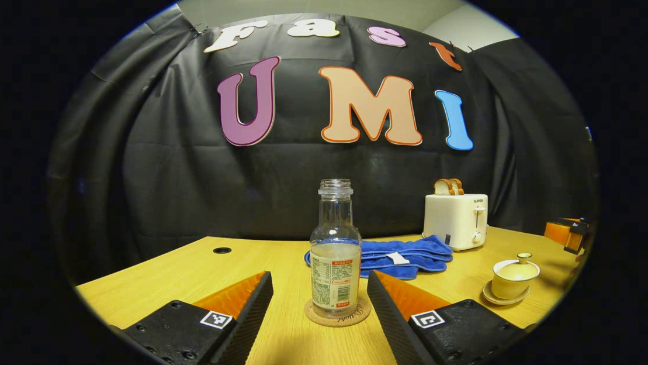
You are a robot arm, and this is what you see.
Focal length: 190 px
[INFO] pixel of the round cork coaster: (337, 319)
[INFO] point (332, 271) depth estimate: 16.6 cm
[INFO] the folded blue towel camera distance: 33.2 cm
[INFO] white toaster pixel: (456, 220)
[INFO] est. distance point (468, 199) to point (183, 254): 76.0 cm
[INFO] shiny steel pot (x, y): No shiny steel pot visible
